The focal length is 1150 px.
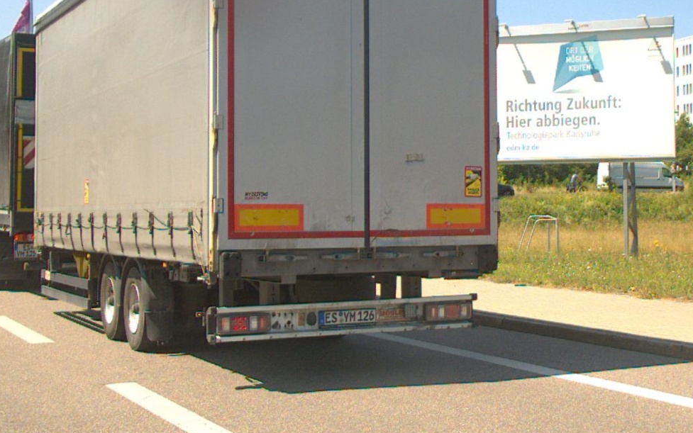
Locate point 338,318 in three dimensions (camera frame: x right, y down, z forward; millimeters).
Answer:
(-59, 760, 8995)

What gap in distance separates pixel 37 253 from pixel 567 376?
9950mm

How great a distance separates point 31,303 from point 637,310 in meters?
8.79

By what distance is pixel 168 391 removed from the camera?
354 inches

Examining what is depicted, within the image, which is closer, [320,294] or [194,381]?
[194,381]

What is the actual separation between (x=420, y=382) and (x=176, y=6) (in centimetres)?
361

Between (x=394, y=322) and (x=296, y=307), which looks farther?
(x=296, y=307)

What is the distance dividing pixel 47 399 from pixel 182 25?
2999mm

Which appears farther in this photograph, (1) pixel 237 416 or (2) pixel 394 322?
(2) pixel 394 322

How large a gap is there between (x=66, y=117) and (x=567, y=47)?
23.5 meters

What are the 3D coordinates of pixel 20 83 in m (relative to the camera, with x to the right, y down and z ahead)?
(-4.63, -1.80, 16.60)

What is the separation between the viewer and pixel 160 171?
10164 millimetres

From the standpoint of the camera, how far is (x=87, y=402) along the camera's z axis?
860cm

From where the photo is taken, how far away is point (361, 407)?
8.15 m

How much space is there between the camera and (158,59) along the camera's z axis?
10015mm

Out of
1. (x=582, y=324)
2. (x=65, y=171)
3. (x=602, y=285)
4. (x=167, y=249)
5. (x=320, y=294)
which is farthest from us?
(x=602, y=285)

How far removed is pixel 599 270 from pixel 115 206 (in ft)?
27.6

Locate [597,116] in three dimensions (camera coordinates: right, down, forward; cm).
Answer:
(760, -289, 3422)

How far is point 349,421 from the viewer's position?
7.63 metres

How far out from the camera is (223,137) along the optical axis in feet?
27.9

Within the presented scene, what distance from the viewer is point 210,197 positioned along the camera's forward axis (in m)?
8.63

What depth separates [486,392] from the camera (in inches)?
347

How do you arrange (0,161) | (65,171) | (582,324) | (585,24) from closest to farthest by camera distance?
(582,324) → (65,171) → (0,161) → (585,24)
